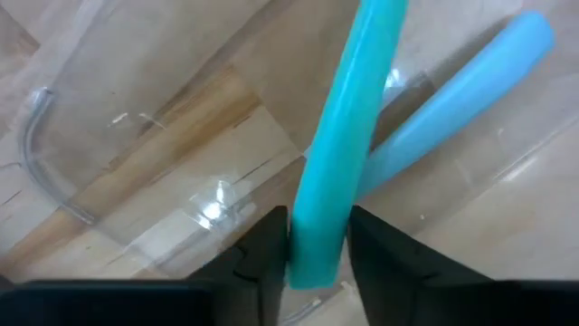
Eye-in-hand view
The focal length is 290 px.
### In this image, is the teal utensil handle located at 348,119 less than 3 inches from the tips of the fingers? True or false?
true

